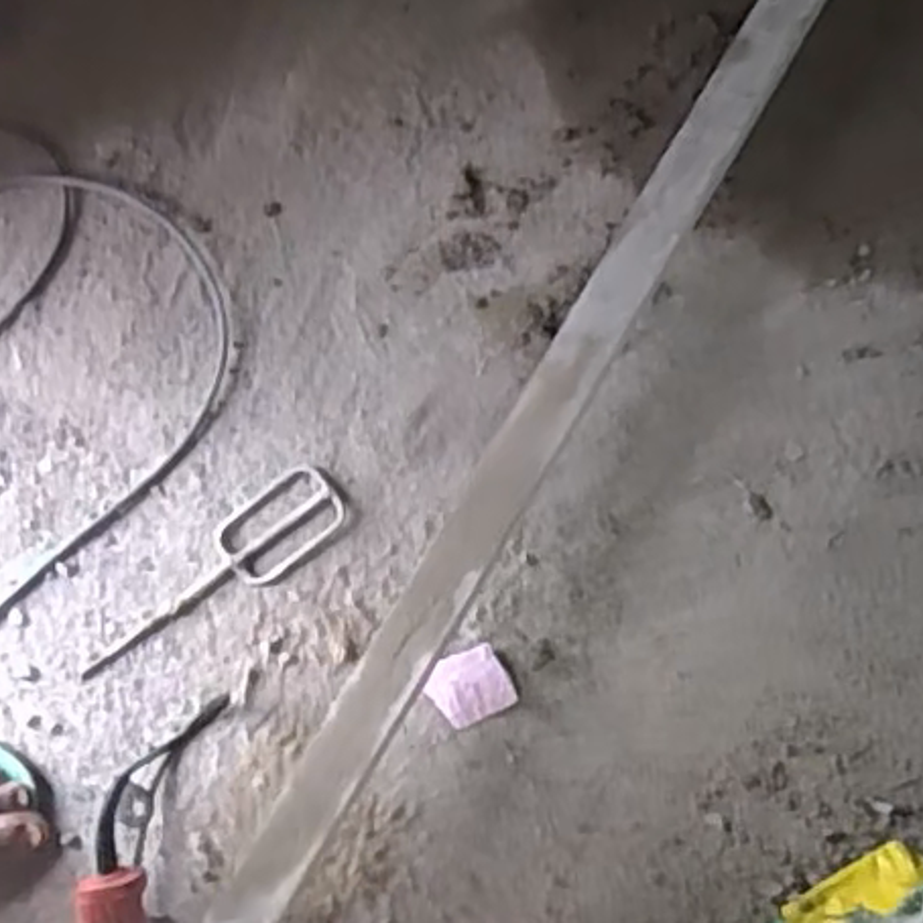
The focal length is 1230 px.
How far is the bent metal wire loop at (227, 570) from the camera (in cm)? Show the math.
Endpoints: (81, 679), (339, 483)
Physical size ~ 25.8 cm
Size in the image = sqrt((339 - 81)**2 + (679 - 483)**2) = 324 px
Distance = focal length * physical size / size in the image = 1230 * 25.8 / 324 = 97.9 cm
